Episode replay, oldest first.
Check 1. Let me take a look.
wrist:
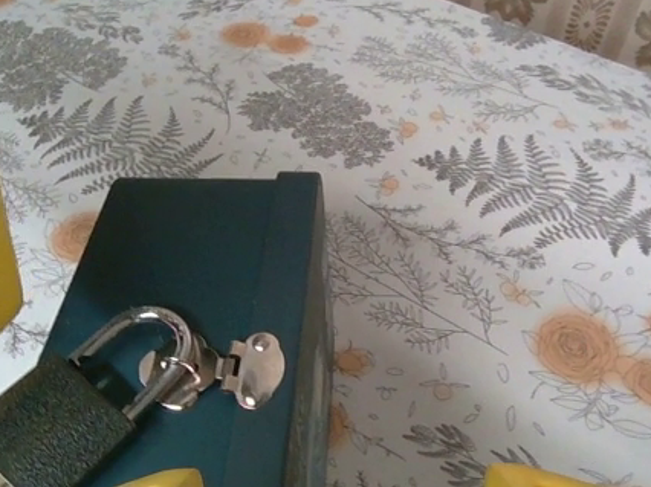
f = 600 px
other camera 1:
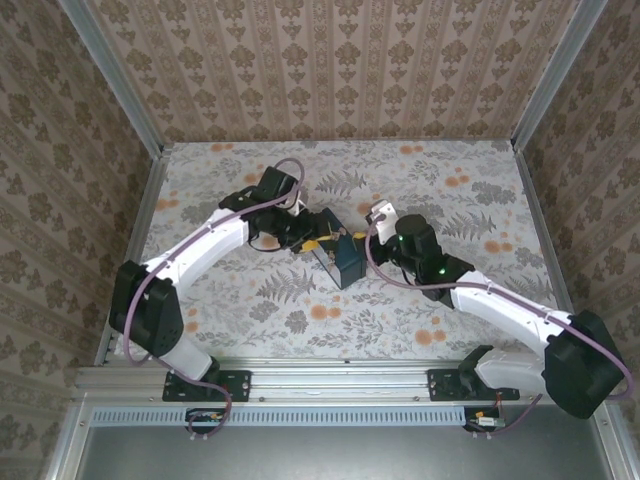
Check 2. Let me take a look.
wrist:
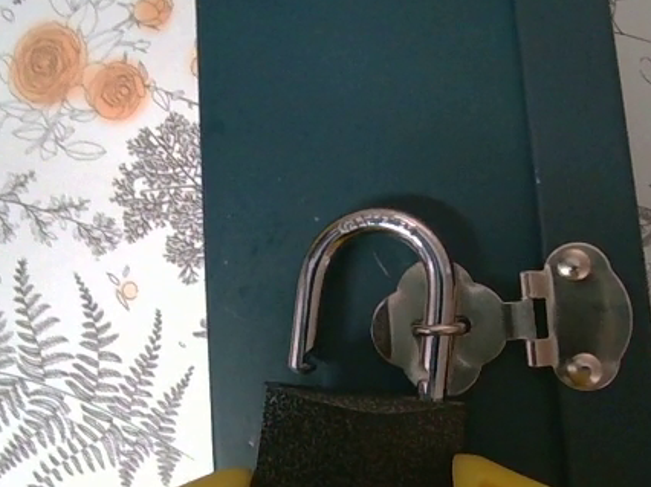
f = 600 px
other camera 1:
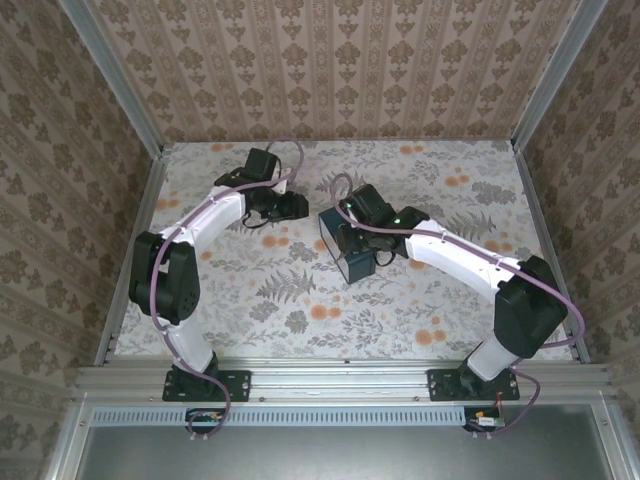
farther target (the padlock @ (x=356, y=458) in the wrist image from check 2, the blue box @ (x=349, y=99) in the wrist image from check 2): the blue box
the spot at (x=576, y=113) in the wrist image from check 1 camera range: 43.8 centimeters
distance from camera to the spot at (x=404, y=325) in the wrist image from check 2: 10.5 centimeters
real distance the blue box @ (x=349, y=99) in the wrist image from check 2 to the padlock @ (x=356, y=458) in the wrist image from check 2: 6.3 centimeters
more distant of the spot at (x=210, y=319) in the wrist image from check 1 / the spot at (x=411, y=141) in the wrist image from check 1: the spot at (x=411, y=141) in the wrist image from check 1
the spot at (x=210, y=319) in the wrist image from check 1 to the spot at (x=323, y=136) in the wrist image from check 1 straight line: 27.0 centimeters
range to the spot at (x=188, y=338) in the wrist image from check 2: 24.5 centimeters
